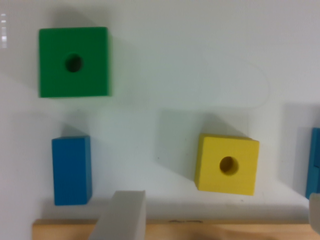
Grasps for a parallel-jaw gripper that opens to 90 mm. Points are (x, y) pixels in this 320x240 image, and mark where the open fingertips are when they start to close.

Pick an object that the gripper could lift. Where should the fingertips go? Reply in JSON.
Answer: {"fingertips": [[34, 65], [122, 65]]}

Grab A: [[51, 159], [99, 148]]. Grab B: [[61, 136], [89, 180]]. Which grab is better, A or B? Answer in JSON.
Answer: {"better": "A", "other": "finger_hits_object"}

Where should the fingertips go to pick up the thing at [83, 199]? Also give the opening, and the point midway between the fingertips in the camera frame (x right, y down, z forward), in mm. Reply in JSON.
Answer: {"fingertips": [[48, 168], [102, 166]], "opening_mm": 52, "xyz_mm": [-82, 47, 299]}

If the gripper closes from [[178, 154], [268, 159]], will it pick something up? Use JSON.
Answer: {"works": true}

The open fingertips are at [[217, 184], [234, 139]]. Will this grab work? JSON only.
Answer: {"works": false, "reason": "too_narrow"}

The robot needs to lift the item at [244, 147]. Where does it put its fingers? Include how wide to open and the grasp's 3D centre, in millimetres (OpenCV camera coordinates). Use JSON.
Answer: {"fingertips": [[185, 157], [260, 165]], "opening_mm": 74, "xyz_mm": [61, 41, 301]}

